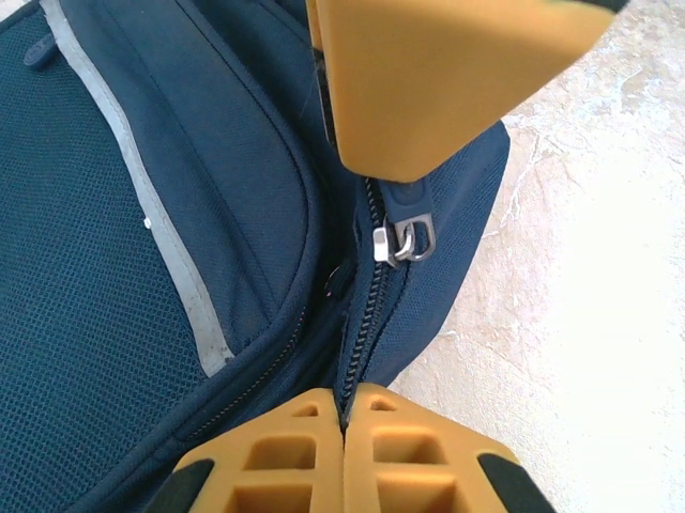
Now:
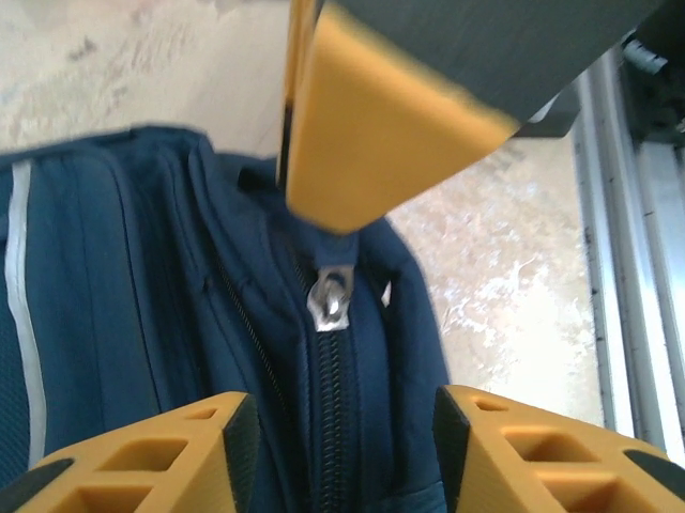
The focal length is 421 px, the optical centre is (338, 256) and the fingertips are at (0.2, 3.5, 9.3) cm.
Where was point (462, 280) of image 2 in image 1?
[552, 105]
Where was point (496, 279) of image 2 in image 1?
[593, 99]
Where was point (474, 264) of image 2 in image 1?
[566, 85]
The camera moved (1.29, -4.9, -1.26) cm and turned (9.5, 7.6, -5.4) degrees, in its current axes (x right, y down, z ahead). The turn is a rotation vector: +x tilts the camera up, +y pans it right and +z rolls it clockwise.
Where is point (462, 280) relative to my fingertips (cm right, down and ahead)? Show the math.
Match in image 1: (552, 105)
Lens distortion: small
Corrected for the turn = (552, 105) rotated by (-9.5, -7.6, 5.4) degrees = (488, 202)
Shift in y = 202 − 280 = -78 px
Pixels from centre = 202 − 256 = -54 px
Depth = (focal length × move down − pixels from centre × move ahead) ÷ shift = (421 × (-4.9) − (-54) × (-1.26)) ÷ (-78) = (-2062.9 − 68.04) ÷ (-78) = -2130.94 ÷ (-78) = 27.3 cm
Right of the camera = (x − centre x) × depth ÷ focal length = (462 − 338) × 27.3 ÷ 421 = 8.0 cm
Down from the camera = (y − centre y) × depth ÷ focal length = (280 − 256) × 27.3 ÷ 421 = 1.6 cm
From the fingertips = (right, down, depth) − fingertips = (8.0, 1.6, 27.3) − (0.2, 3.5, 9.3) = (7.8, -1.9, 18.0) cm
Is that point where the fingertips would close? no
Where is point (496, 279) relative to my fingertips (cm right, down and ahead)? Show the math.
Match in image 1: (593, 99)
Lens distortion: small
Corrected for the turn = (593, 99) rotated by (-9.5, -7.6, 5.4) degrees = (523, 201)
Shift in y = 201 − 279 = -78 px
Pixels from centre = 201 − 256 = -55 px
Depth = (focal length × move down − pixels from centre × move ahead) ÷ shift = (421 × (-4.9) − (-55) × (-1.26)) ÷ (-78) = (-2062.9 − 69.3) ÷ (-78) = -2132.2 ÷ (-78) = 27.3 cm
Right of the camera = (x − centre x) × depth ÷ focal length = (496 − 338) × 27.3 ÷ 421 = 10.2 cm
Down from the camera = (y − centre y) × depth ÷ focal length = (279 − 256) × 27.3 ÷ 421 = 1.5 cm
From the fingertips = (right, down, depth) − fingertips = (10.2, 1.5, 27.3) − (0.2, 3.5, 9.3) = (10.0, -2.0, 18.0) cm
Is that point where the fingertips would close? no
